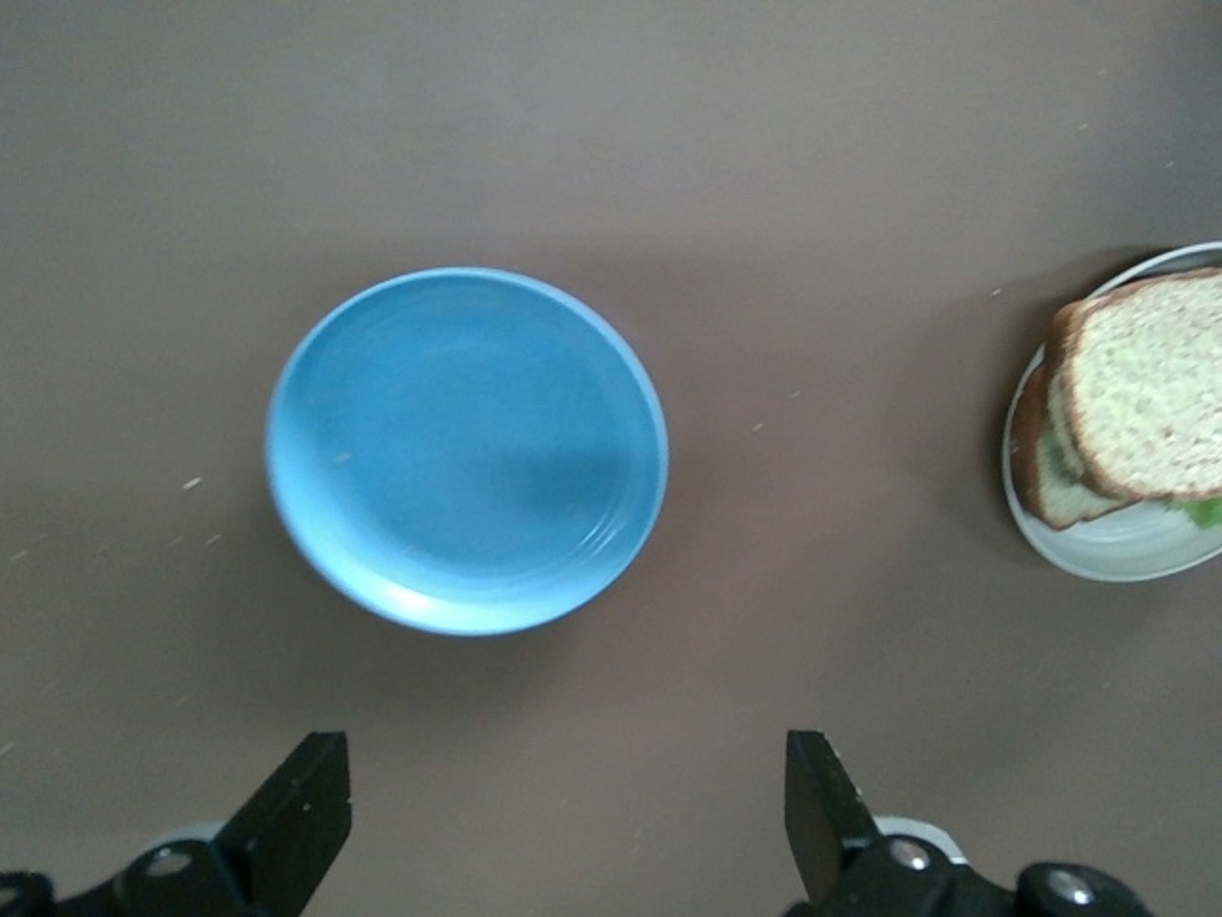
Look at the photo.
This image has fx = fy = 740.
How wide is the blue plate at x=468, y=449 from the gripper's point of view in centimeters? Round it. Digits only.
Answer: 20
From this vantage point, how far off is the blue plate at x=468, y=449 in centimeters? Round it. Digits only.
Answer: 39
Give the depth of the beige plate at x=1125, y=556 relative to the camera. Give it in centimeters. Round it. Digits only.
Answer: 45
